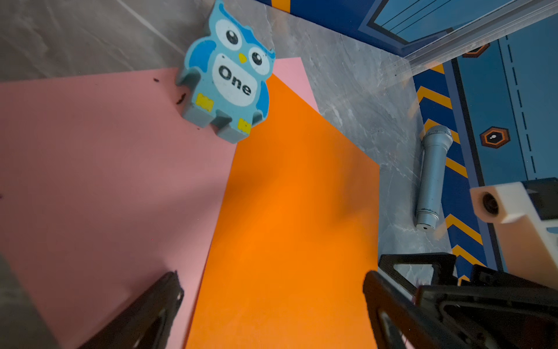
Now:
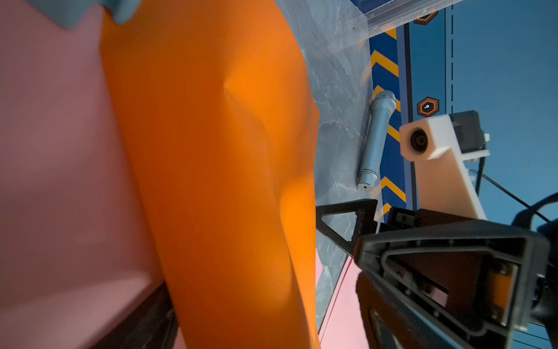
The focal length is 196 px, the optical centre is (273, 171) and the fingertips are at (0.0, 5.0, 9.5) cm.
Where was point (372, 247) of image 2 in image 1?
[431, 296]
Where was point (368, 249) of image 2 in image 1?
[427, 296]
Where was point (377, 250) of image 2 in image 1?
[435, 299]
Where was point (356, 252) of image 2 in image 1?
[417, 297]
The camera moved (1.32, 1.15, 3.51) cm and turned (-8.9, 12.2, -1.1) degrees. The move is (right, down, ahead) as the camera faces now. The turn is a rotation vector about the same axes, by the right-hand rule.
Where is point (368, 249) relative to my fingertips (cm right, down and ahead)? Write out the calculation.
Same point in image 1: (427, 296)
Lens distortion: small
Corrected for the turn = (427, 296) rotated by (8.9, -12.2, 1.1) degrees = (359, 247)
Parallax in x = 359 − 368 = -9 px, too small to triangulate
Estimated depth ≈ 10.8 cm
Right of the camera ≈ 5.3 cm
Down from the camera ≈ 4.0 cm
Offset = (right, down, depth) − fingertips = (5.3, 4.0, 10.8) − (0.0, 5.0, 9.5) = (5.3, -1.0, 1.3) cm
If I closed now, would that point be between the fingertips? no
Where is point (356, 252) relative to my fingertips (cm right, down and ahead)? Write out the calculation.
Same point in image 1: (417, 297)
Lens distortion: small
Corrected for the turn = (417, 297) rotated by (8.9, -12.2, 1.1) degrees = (351, 248)
Parallax in x = 351 − 356 = -5 px, too small to triangulate
Estimated depth ≈ 11.1 cm
Right of the camera ≈ 4.7 cm
Down from the camera ≈ 4.3 cm
Offset = (right, down, depth) − fingertips = (4.7, 4.3, 11.1) − (0.0, 5.0, 9.5) = (4.7, -0.7, 1.6) cm
If I closed now, would that point be between the fingertips? no
